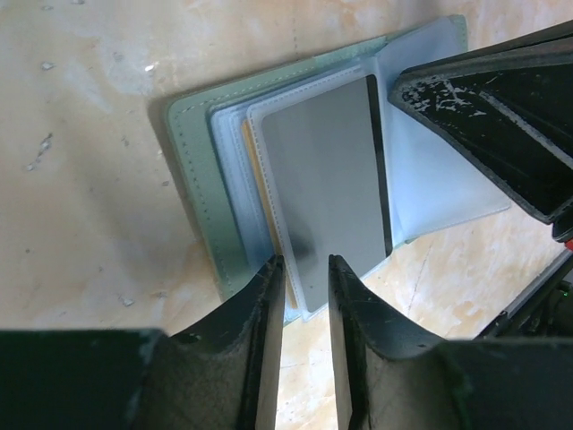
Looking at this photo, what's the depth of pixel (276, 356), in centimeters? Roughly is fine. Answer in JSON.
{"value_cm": 11}

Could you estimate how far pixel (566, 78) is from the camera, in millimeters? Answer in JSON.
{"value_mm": 121}

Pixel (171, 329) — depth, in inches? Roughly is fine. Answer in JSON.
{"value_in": 6}

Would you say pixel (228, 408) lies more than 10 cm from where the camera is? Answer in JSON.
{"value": false}

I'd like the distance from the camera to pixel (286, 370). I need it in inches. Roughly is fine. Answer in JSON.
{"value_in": 7}

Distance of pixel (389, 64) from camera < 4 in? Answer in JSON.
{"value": false}

